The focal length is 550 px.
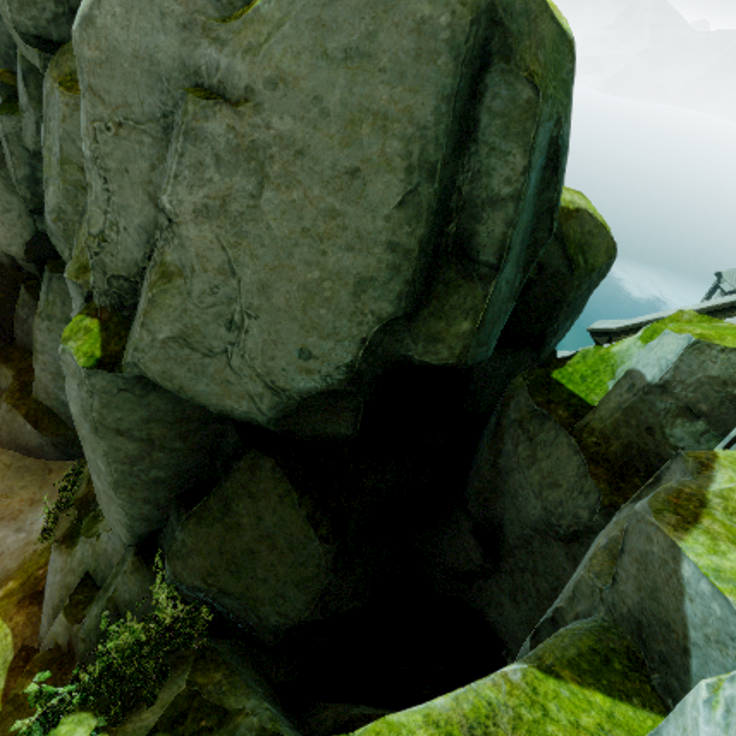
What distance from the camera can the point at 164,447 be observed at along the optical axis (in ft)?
24.0

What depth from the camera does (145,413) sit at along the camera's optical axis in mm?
6803

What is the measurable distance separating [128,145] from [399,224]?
10.1ft

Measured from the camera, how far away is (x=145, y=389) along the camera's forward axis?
6.53 meters

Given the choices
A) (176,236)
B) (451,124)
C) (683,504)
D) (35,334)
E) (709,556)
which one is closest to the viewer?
(709,556)

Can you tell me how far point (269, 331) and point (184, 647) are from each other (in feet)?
14.1

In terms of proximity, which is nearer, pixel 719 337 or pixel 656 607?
pixel 656 607

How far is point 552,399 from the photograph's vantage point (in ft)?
24.5

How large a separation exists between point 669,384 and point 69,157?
29.6ft

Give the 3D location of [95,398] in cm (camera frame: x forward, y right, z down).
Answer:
(648, -335, 35)

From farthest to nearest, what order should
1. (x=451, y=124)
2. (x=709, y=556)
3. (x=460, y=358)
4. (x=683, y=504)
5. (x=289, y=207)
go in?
(x=460, y=358) → (x=289, y=207) → (x=451, y=124) → (x=683, y=504) → (x=709, y=556)

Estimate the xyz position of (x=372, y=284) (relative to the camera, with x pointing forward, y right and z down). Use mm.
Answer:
(5242, 21, -817)

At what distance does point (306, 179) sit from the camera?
488 centimetres

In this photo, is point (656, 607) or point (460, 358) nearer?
point (656, 607)

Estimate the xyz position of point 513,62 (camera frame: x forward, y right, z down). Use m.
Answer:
(4.72, 1.24, -2.66)

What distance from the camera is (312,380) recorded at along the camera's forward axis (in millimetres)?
5778

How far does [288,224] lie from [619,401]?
428cm

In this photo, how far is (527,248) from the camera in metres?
6.28

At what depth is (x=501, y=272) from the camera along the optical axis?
5.71 m

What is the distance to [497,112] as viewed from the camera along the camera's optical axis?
4899 mm

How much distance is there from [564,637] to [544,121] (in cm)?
420

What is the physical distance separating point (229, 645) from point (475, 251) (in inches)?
249

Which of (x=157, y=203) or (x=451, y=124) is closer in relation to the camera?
(x=451, y=124)
